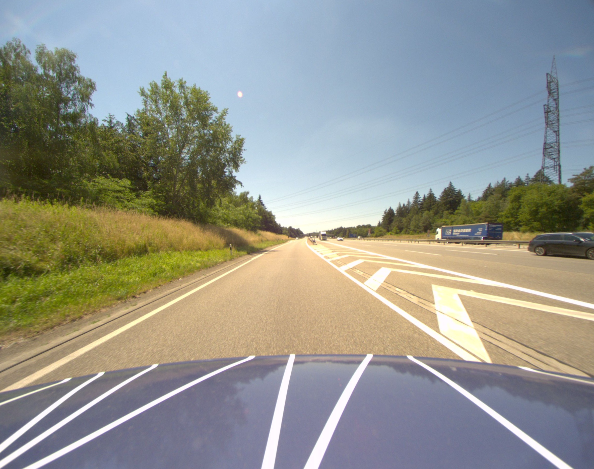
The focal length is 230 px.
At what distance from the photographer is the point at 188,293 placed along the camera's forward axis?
7122 millimetres

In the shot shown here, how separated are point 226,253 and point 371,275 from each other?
11936mm

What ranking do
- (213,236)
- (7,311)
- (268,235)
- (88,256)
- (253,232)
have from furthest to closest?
(268,235)
(253,232)
(213,236)
(88,256)
(7,311)

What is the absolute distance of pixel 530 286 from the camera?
745cm

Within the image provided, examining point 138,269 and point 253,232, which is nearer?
point 138,269

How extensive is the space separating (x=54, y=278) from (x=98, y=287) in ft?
3.14

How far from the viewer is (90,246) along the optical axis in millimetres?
7477

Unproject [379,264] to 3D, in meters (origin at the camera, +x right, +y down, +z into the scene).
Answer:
(5.09, 1.88, 14.34)

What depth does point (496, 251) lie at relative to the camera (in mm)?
17900

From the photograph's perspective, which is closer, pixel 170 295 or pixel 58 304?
pixel 58 304

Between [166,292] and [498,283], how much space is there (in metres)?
11.3

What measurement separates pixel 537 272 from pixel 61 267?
687 inches

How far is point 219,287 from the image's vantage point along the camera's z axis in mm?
7867

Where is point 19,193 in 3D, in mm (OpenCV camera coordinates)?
(-23191, -3436, 18707)

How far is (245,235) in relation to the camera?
36.4 meters

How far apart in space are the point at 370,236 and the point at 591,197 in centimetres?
4682

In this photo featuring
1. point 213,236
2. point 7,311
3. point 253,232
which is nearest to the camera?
point 7,311

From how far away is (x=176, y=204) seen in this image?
1066 inches

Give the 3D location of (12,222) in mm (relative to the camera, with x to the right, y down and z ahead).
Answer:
(-8286, -354, 6491)

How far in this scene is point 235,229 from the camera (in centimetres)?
3490

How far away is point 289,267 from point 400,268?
5.88 m

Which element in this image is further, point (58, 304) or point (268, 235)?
point (268, 235)

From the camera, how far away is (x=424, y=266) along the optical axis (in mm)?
12919
